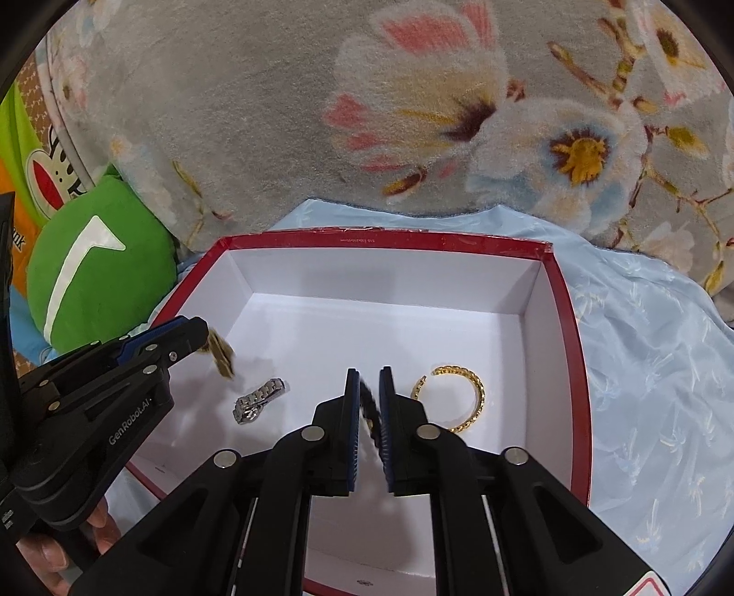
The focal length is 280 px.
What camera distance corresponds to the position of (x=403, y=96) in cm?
20.1

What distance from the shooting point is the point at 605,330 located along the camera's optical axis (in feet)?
0.681

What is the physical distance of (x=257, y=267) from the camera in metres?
0.299

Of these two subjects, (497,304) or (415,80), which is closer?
(415,80)

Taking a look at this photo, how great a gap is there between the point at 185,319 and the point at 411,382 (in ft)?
0.591

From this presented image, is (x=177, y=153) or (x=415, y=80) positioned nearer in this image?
(x=415, y=80)

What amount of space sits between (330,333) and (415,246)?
11.9cm

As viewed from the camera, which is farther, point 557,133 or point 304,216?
point 304,216

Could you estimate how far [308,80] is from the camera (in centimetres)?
19.7

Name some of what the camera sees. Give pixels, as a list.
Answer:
- gold cuff bracelet (464,399)
- black bead bracelet (369,413)
- gold chain band (220,355)
- silver watch band (259,406)
- green plush cushion (97,271)

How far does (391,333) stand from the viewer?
0.269 metres

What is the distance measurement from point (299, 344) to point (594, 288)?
1.005 ft

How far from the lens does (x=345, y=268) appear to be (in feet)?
0.879

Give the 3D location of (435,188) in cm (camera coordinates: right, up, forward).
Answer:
(7.3, 13.1, 28.6)

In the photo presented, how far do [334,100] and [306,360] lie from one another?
0.252m

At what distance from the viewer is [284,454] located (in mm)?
64

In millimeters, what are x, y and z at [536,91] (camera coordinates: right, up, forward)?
(148, 192, 161)

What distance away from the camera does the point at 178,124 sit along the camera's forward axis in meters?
0.233
